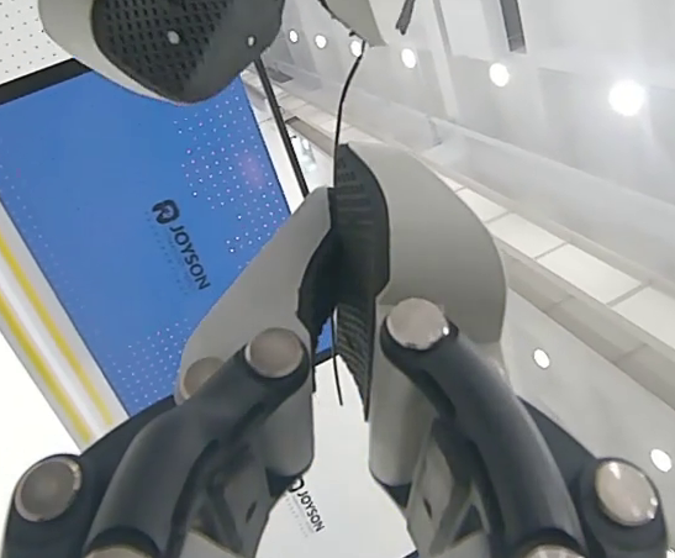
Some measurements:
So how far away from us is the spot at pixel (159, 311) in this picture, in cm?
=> About 230.2 centimeters
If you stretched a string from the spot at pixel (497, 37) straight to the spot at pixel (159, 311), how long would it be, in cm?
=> About 436.6 centimeters
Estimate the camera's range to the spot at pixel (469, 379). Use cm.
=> About 8.0 centimeters
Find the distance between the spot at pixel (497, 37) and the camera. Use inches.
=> About 210.0 inches
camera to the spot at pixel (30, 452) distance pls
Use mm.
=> About 480 millimeters
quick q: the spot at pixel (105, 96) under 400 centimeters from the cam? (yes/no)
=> Yes
